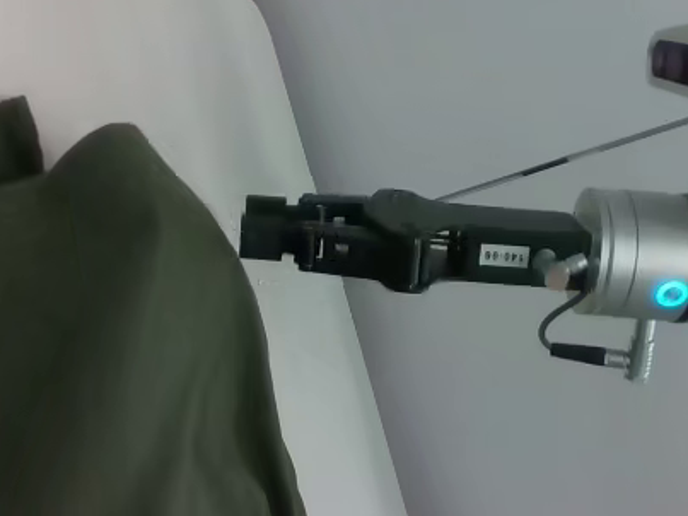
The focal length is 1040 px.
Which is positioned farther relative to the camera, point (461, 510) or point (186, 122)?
point (461, 510)

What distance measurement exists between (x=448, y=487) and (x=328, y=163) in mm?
283

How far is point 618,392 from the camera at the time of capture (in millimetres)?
798

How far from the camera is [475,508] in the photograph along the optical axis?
833mm

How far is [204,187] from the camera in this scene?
0.62m

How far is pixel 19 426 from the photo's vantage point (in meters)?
0.33

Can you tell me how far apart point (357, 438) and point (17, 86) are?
39.5 centimetres

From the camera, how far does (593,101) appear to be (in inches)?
31.39

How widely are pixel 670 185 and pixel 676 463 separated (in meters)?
0.21

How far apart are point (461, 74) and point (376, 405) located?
0.910 ft

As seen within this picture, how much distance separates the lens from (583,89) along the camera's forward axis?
2.623 ft

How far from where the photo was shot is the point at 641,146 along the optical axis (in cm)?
78.8

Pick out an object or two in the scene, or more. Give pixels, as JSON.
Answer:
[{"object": "cloth", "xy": [19, 397]}]

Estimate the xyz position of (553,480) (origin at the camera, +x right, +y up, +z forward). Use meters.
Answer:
(0.165, -0.176, 0.814)

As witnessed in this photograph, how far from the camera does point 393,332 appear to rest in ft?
2.80

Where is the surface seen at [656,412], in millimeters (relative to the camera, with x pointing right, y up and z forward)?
(239, -118, 790)

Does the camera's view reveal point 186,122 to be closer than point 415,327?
Yes

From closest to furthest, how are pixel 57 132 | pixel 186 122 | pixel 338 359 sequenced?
1. pixel 57 132
2. pixel 186 122
3. pixel 338 359
